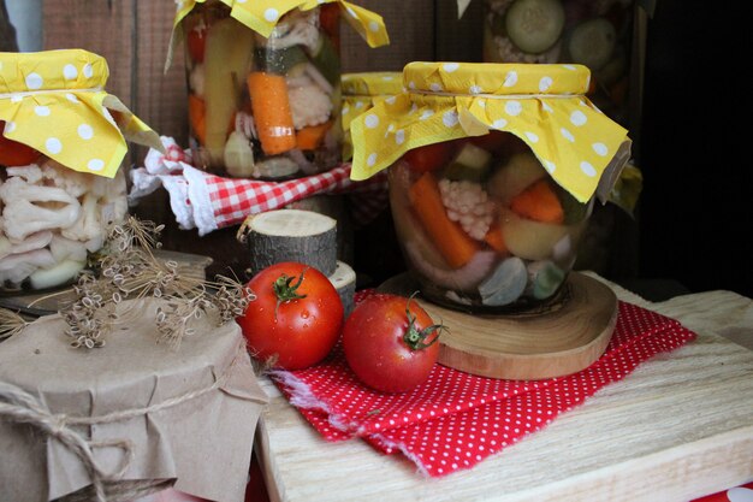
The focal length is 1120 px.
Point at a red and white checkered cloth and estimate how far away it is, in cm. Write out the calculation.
Pixel: (244, 194)
Opposite edges: (134, 184), (386, 199)
Apparent size = √((386 − 134)² + (199 − 184)²) = 252 px
True size ≈ 17.7 cm
Depth = focal length × true size ÷ apparent size = 1120 × 17.7 ÷ 252 = 78.7 cm
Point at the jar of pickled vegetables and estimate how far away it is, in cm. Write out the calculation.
Pixel: (491, 177)
Opposite edges: (484, 64), (500, 312)
Apparent size = √((500 − 484)² + (312 − 64)²) = 249 px
True size ≈ 15.1 cm
Depth = focal length × true size ÷ apparent size = 1120 × 15.1 ÷ 249 = 67.9 cm
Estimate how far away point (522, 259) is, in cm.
69.4
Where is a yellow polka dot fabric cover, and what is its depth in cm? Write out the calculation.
Pixel: (502, 110)
Opposite edges: (357, 117), (627, 131)
Apparent size = √((627 − 357)² + (131 − 117)²) = 270 px
True size ≈ 15.9 cm
Depth = focal length × true size ÷ apparent size = 1120 × 15.9 ÷ 270 = 66.0 cm
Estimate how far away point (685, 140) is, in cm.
89.6
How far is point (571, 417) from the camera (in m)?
0.63
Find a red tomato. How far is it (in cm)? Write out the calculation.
Pixel: (292, 316)
Opposite edges: (291, 261), (292, 368)
Apparent size = √((292 − 291)² + (368 − 261)²) = 107 px
True size ≈ 6.3 cm
Depth = focal length × true size ÷ apparent size = 1120 × 6.3 ÷ 107 = 65.9 cm
